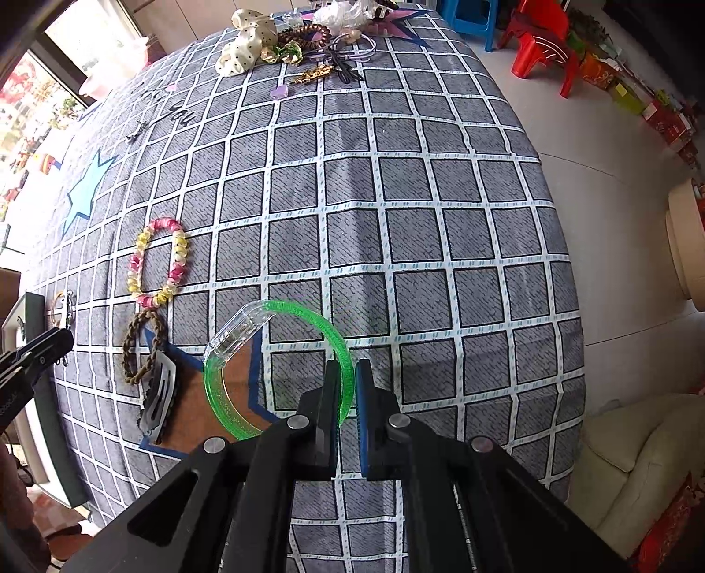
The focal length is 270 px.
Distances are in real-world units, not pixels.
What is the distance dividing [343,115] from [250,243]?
0.13m

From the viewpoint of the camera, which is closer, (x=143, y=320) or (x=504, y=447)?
(x=504, y=447)

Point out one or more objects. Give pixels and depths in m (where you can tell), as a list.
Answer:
- black comb clip [158, 391]: 0.158 m
- green plastic bangle [283, 348]

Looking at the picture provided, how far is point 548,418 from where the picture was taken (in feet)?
0.46

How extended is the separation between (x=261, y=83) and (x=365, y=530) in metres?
0.40

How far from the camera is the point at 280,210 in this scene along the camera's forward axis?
17.5cm

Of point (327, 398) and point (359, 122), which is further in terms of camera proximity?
point (359, 122)

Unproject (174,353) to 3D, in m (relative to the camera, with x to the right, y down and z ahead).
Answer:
(-0.124, 0.038, 0.166)

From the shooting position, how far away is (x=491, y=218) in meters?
0.17

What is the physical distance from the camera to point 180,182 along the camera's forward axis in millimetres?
187

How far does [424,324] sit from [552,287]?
0.336ft

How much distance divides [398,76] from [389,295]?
0.22 metres

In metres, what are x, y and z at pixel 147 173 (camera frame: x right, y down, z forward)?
(-0.195, -0.126, 0.192)

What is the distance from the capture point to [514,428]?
142mm

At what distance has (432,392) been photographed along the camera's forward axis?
0.15 m

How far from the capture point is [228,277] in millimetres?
171

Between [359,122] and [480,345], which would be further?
[359,122]

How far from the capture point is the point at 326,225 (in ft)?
0.56
